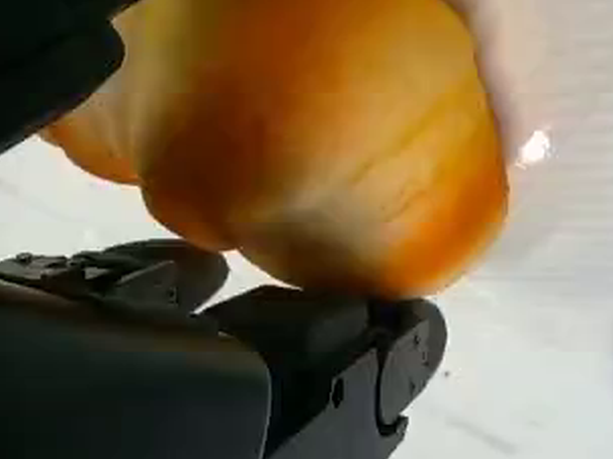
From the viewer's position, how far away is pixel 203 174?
121 millimetres

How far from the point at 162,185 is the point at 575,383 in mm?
148

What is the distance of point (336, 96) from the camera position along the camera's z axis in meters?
0.12

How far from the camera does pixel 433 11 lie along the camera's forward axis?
0.421ft

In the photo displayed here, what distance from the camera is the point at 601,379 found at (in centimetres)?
21.7

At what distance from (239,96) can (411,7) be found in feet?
0.10

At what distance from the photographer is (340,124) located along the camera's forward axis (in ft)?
0.39

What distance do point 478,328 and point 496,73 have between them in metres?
0.10

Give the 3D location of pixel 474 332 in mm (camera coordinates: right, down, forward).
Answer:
(47, 29, 227)

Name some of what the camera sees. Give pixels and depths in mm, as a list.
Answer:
- roll (306, 118): 117 mm

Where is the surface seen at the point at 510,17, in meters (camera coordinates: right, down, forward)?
(0.035, -0.036, 0.134)

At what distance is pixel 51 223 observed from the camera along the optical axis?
12.09 inches

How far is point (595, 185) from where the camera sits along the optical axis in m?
0.16

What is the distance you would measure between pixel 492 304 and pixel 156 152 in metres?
0.12

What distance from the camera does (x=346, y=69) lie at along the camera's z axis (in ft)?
0.39
